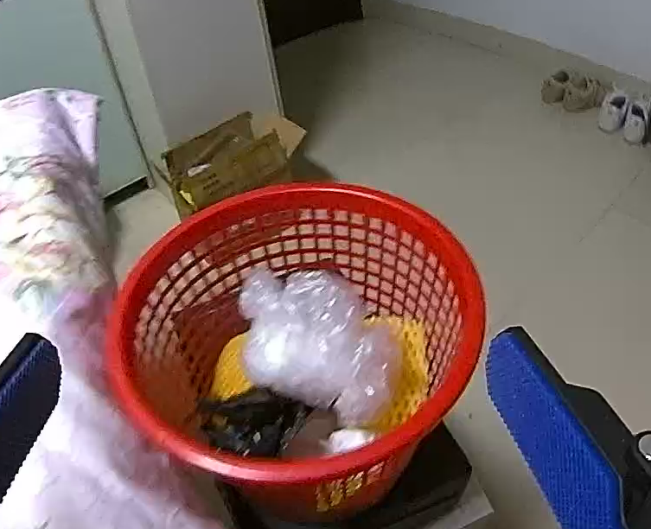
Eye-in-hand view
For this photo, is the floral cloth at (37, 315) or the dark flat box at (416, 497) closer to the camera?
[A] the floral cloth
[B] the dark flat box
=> A
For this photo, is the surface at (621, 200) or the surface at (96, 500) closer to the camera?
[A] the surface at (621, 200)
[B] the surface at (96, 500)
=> B
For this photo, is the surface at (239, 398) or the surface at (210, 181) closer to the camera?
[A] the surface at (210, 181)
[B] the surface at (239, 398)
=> B
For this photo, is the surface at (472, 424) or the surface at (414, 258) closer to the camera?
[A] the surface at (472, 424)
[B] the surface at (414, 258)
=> B
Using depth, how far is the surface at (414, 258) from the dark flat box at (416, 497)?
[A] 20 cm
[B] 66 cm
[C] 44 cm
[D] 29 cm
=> A
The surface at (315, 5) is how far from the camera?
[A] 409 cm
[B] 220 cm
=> B
